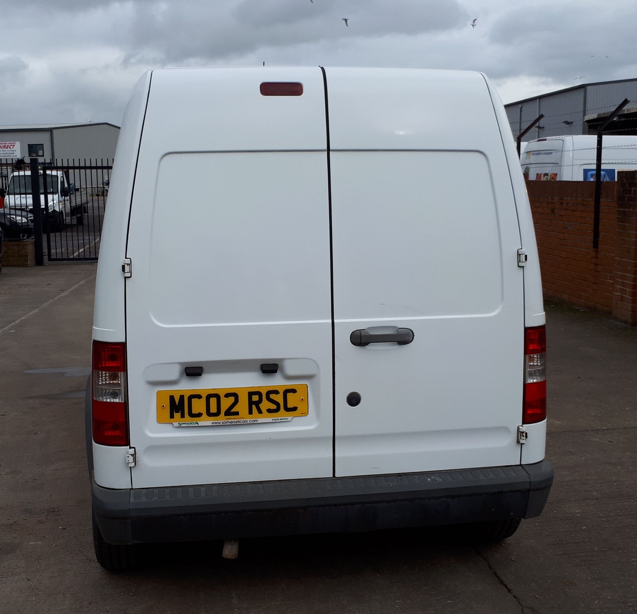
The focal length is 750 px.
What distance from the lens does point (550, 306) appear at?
1068 centimetres

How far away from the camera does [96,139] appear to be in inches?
2188

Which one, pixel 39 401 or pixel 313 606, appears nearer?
pixel 313 606

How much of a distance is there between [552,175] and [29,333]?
8.70 meters

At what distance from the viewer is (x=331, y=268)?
10.0 feet

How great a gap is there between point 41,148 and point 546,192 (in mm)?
41139

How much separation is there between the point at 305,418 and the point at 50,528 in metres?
1.86

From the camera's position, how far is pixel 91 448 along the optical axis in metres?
3.35

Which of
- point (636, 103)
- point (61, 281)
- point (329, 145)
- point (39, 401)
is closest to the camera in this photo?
point (329, 145)

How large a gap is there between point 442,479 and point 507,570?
2.49ft

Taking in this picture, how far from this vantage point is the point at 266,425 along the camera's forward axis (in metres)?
3.09

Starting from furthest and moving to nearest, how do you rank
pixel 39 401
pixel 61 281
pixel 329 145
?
pixel 61 281 > pixel 39 401 > pixel 329 145

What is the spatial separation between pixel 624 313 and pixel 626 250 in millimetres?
765

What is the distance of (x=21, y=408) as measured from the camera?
249 inches

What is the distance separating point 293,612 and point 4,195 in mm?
23003

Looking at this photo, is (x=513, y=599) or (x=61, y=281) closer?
(x=513, y=599)

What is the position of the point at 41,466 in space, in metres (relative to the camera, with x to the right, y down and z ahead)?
(-1.85, 1.07, 5.02)

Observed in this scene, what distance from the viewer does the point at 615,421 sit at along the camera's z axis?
577 centimetres

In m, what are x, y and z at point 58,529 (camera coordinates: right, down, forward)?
(-1.42, 1.21, 4.09)

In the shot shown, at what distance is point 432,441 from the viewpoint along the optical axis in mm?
3209

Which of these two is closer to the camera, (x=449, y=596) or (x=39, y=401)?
(x=449, y=596)

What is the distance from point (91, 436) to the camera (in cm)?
337

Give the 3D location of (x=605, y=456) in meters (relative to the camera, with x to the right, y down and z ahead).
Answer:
(1.93, 1.01, 5.06)
